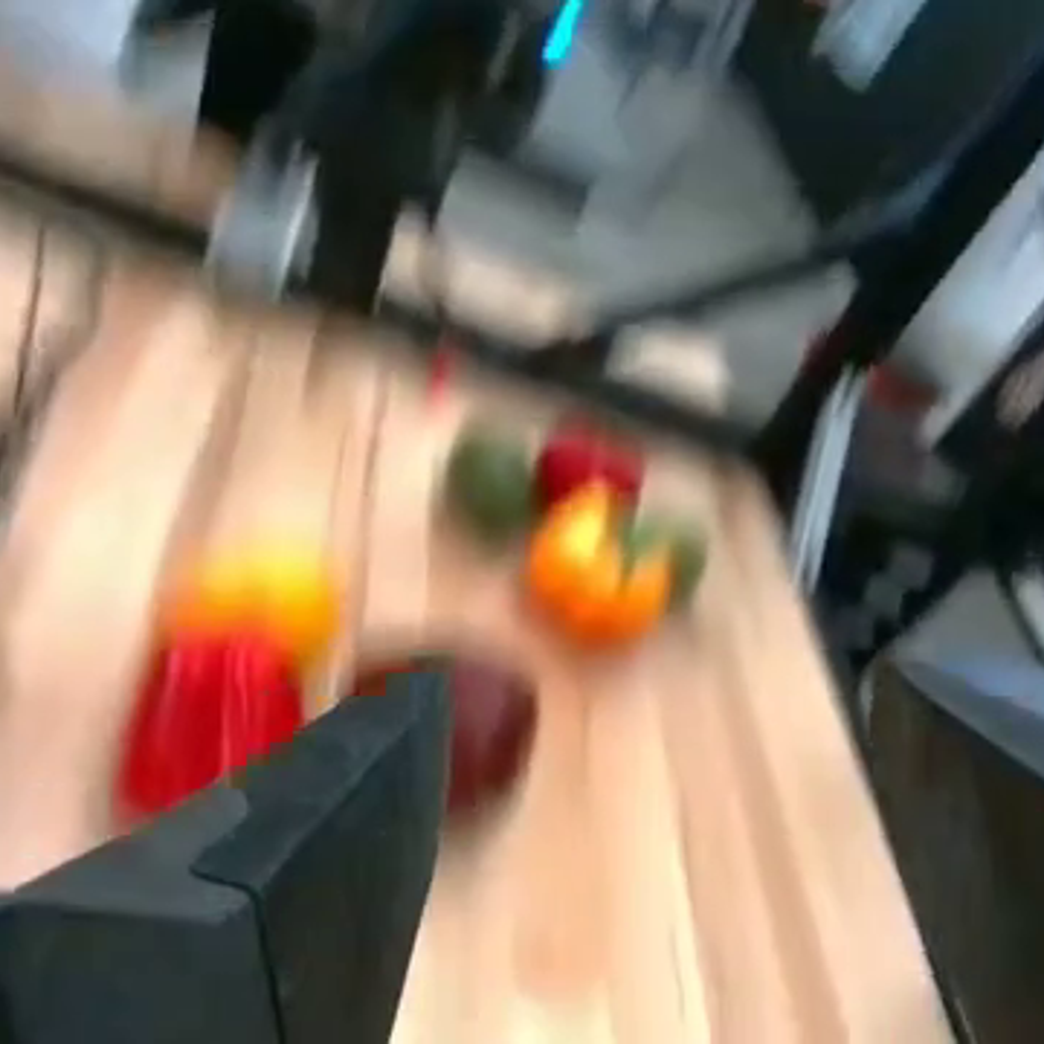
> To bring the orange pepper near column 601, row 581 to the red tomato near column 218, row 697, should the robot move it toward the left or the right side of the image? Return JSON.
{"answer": "left"}
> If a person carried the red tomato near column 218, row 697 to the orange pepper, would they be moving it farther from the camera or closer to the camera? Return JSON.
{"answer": "farther"}
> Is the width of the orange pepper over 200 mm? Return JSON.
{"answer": false}
